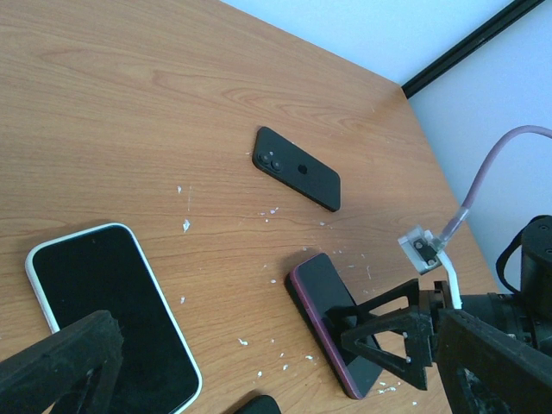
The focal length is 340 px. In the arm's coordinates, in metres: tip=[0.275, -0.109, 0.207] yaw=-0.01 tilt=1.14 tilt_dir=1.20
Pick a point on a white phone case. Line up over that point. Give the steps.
White phone case: pixel (29, 267)
Going straight down, the gripper lands at: (103, 386)
Error right in the image: about -0.068 m
Error up in the image: about 0.066 m
Image right, in the arm's axes = (cos(yaw), sin(yaw)) = (cos(-0.01), sin(-0.01)) = (1.000, -0.010)
Image up, in the arm's axes = (-sin(yaw), cos(yaw)) = (0.010, 1.000)
Move = error right * image right + error up * image up = -0.068 * (1.000, -0.010) + 0.066 * (0.010, 1.000) = (-0.067, 0.067) m
Goal = tip + move = (0.275, -0.109) + (-0.067, 0.067) = (0.208, -0.042) m
Distance to move = sqrt((-0.067)^2 + 0.067^2) = 0.095 m
Lined up already (within 0.02 m)? 0.095 >= 0.02, so no
